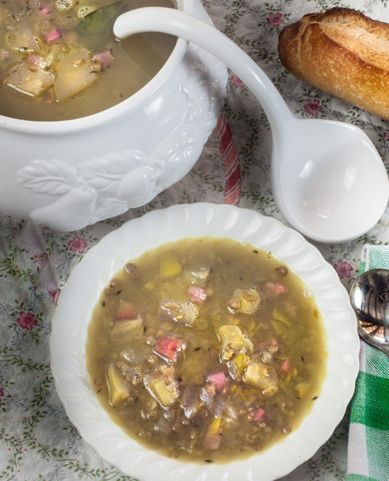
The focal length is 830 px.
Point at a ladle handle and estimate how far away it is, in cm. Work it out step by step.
Position in the image: (214, 48)
Endpoints: (135, 8), (293, 117)
Apparent size = sqrt((293 - 135)**2 + (117 - 8)**2) = 192 px
True size ~ 12.6 cm
Depth = focal length * true size / apparent size = 830 * 12.6 / 192 = 54.5 cm
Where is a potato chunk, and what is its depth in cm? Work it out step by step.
Position in the image: (75, 73)
Endpoints: (57, 99), (88, 52)
Apparent size = sqrt((88 - 57)**2 + (99 - 52)**2) = 56 px
True size ~ 3.7 cm
Depth = focal length * true size / apparent size = 830 * 3.7 / 56 = 54.8 cm
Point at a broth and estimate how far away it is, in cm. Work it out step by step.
Position in the image: (206, 349)
Endpoints: (87, 340), (326, 358)
Apparent size = sqrt((326 - 87)**2 + (358 - 340)**2) = 240 px
True size ~ 18.0 cm
Depth = focal length * true size / apparent size = 830 * 18.0 / 240 = 62.2 cm
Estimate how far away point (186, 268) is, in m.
0.650
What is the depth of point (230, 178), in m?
0.685
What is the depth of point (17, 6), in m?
0.576
